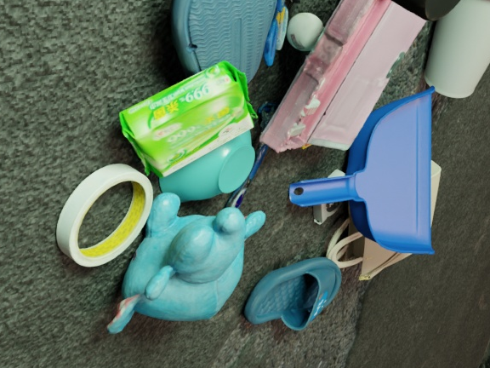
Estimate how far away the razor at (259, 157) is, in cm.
87.0
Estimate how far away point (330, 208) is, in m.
1.08
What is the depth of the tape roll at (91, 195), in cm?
69.2
